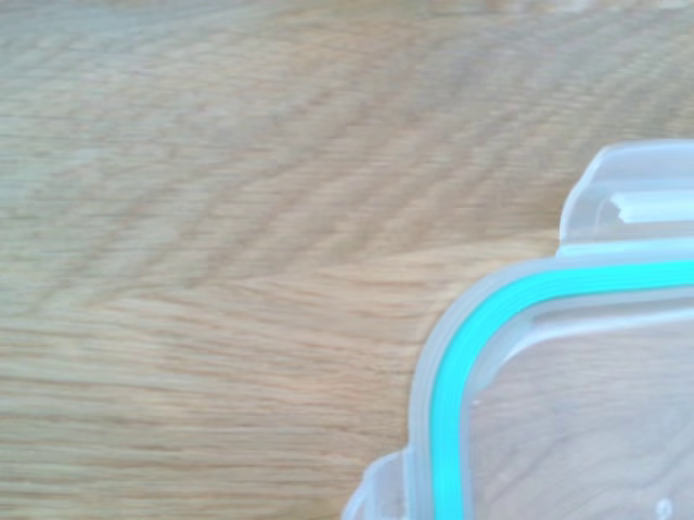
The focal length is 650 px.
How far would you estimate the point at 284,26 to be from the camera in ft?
0.45

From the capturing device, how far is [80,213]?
126 millimetres

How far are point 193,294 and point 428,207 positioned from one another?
56mm

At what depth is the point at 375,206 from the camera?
14.5cm

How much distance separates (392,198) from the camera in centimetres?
14.6

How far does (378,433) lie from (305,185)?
58 mm

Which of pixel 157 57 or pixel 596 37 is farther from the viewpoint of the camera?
pixel 596 37

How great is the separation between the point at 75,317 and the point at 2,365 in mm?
15

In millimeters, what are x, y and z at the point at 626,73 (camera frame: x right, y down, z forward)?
(67, -48, 164)

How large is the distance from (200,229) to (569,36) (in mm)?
100

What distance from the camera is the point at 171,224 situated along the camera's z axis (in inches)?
5.18

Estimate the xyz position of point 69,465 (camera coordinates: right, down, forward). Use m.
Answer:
(-0.056, 0.039, 0.127)

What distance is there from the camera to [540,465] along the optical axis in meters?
0.16

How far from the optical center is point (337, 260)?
5.61 inches

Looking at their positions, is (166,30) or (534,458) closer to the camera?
(166,30)

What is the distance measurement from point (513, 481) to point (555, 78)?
0.321ft

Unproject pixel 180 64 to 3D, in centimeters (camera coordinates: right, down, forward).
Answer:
(-3.5, -4.0, 13.1)

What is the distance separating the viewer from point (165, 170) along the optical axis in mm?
131

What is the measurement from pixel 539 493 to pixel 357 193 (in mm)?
86

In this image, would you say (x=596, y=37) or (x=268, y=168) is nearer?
(x=268, y=168)

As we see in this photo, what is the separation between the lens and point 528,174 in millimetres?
156
